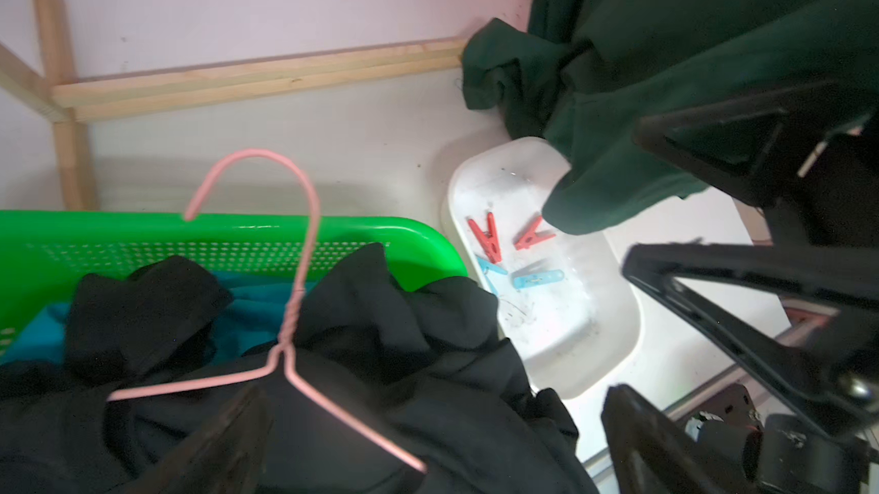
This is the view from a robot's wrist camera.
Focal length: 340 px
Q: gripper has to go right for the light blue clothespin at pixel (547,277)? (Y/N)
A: Y
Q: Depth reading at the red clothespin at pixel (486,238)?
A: About 16in
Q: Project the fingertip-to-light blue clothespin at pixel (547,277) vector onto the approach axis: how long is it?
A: About 10in
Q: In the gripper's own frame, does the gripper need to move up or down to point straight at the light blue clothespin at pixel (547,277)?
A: Down
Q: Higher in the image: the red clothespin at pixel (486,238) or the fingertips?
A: The red clothespin at pixel (486,238)
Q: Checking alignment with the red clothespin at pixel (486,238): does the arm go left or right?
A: Right
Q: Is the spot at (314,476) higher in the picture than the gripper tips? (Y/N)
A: N
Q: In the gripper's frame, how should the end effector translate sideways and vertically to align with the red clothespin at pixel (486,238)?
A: 3in right / 5in down
